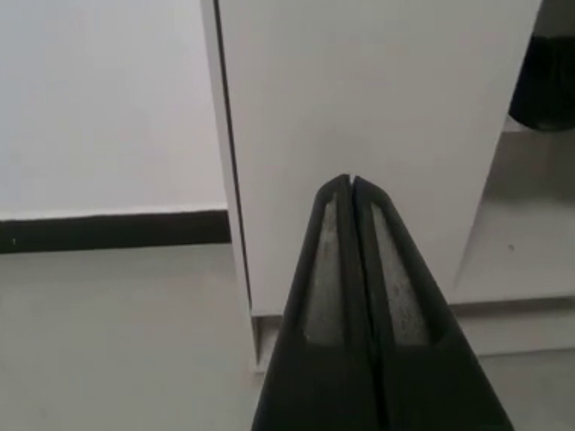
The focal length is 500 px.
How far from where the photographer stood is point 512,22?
390 mm

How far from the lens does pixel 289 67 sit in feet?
1.311

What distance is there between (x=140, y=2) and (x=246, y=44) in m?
0.337

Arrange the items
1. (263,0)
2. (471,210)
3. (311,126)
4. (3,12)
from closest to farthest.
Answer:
(263,0) → (311,126) → (471,210) → (3,12)

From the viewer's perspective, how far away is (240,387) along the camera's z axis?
2.372 ft

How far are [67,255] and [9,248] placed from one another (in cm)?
9.8

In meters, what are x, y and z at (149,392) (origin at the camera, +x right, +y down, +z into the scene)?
(-0.197, 0.253, 0.723)

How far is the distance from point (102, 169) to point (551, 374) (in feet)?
2.504

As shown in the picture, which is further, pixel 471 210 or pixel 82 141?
pixel 82 141

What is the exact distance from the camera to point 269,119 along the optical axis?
429 mm

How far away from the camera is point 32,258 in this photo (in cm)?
89.9

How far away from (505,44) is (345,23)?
0.453 feet

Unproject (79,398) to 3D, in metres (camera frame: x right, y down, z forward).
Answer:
(-0.295, 0.260, 0.720)

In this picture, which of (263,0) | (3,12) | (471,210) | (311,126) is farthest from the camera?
(3,12)

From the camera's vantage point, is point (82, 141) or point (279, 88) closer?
point (279, 88)

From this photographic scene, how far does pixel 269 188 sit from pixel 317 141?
0.067 metres

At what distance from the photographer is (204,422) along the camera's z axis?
0.691 metres

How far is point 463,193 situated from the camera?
0.513 metres

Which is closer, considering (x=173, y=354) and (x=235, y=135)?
(x=235, y=135)

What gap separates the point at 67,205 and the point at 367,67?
0.634 metres

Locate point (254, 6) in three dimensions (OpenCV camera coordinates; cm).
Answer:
(-2.4, -15.2, 36.4)

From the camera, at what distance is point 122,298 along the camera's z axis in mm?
836

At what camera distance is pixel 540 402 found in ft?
2.291
